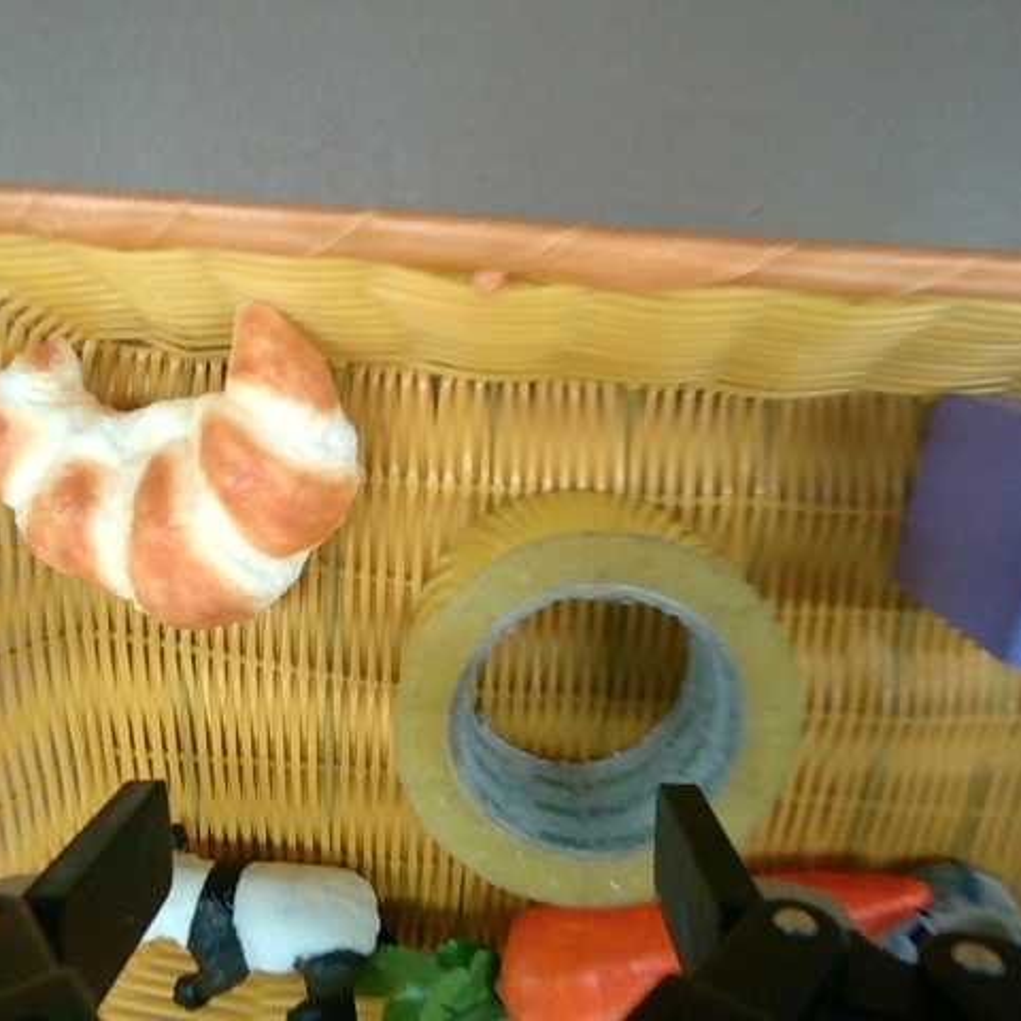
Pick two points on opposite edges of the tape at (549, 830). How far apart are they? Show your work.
Actual size ≈ 11.1 cm
Edges: (462, 860), (712, 556)
Apparent size = √((712 - 462)² + (860 - 556)²) = 394 px
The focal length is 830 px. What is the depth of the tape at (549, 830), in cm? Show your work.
Distance from the camera = focal length × actual size / apparent size = 830 × 11.1 / 394 = 23.4 cm
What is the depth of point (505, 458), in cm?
25.6
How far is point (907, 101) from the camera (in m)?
0.232
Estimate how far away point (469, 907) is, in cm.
29.4
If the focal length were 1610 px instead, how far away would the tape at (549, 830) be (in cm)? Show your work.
Distance from the camera = focal length × actual size / apparent size = 1610 × 11.1 / 394 = 45.4 cm
